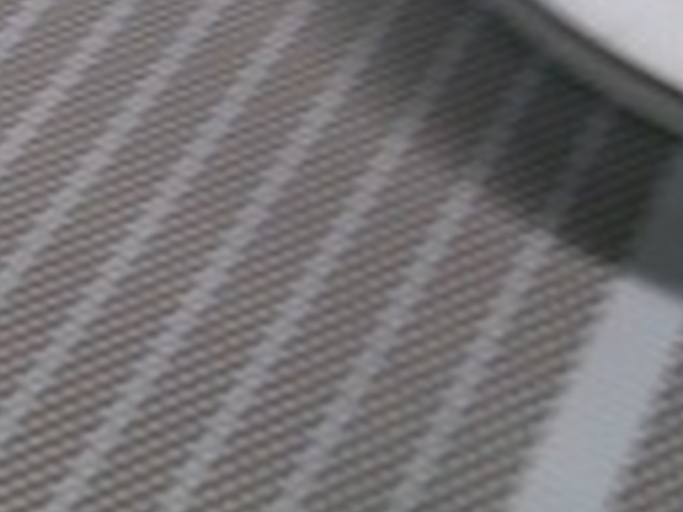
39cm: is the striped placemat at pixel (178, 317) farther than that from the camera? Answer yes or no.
no
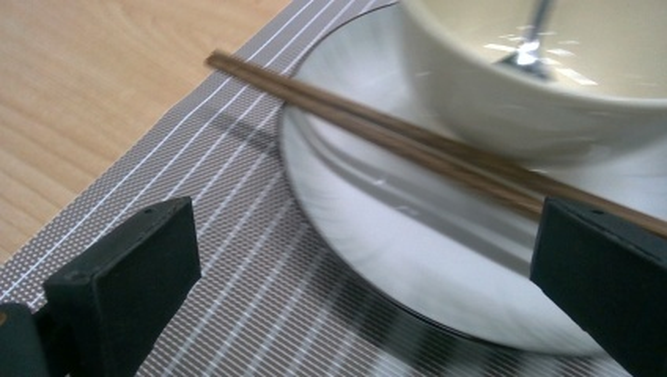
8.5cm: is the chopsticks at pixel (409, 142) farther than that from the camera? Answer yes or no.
yes
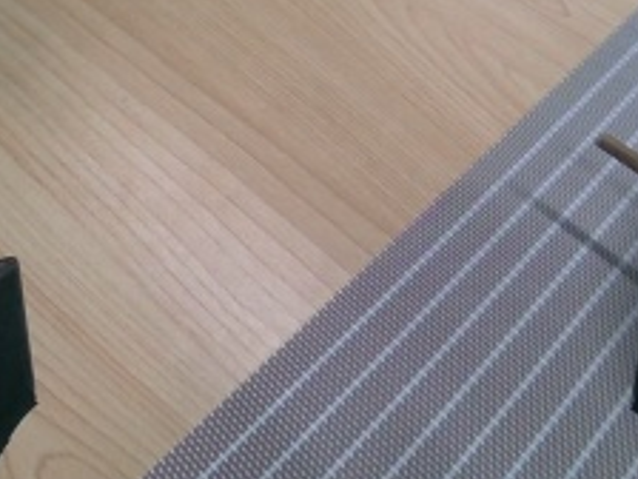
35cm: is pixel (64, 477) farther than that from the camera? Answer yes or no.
no
